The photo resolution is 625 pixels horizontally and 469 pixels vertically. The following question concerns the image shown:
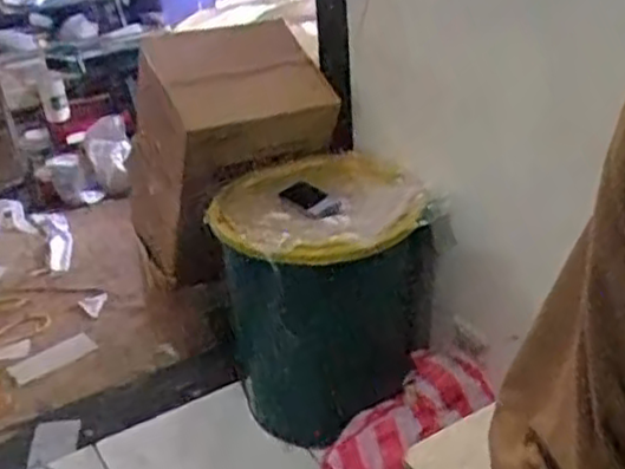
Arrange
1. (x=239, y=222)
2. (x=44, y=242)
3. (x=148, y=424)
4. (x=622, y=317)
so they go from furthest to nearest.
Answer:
(x=44, y=242) > (x=148, y=424) > (x=239, y=222) > (x=622, y=317)

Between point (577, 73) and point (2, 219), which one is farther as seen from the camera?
point (2, 219)

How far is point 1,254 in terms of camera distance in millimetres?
2603

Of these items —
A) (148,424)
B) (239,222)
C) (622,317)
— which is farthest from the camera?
(148,424)

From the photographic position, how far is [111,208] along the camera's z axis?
284.6 centimetres

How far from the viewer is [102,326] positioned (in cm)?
230.7

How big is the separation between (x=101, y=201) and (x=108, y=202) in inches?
0.97

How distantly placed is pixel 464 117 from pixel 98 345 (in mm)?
1171

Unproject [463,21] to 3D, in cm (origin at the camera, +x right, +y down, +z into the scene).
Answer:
(29.0, -40.7, 158.0)

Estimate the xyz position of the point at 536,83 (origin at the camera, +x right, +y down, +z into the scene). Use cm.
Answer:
(47.7, -32.2, 175.3)

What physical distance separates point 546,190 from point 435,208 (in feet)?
0.907

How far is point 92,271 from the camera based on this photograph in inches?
102.78

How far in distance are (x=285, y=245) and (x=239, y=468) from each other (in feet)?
1.719

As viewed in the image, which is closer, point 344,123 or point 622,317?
point 622,317

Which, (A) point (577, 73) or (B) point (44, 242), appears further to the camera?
(B) point (44, 242)

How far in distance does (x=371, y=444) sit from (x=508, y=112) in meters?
0.748

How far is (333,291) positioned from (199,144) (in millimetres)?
387

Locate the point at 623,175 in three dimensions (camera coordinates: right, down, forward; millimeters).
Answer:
(126, -24, 333)

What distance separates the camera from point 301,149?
5.820 ft

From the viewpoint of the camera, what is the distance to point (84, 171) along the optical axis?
2.858 m

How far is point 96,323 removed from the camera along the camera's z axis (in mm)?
2286

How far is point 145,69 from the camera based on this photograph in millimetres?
1719

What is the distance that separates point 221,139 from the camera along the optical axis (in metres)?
1.631
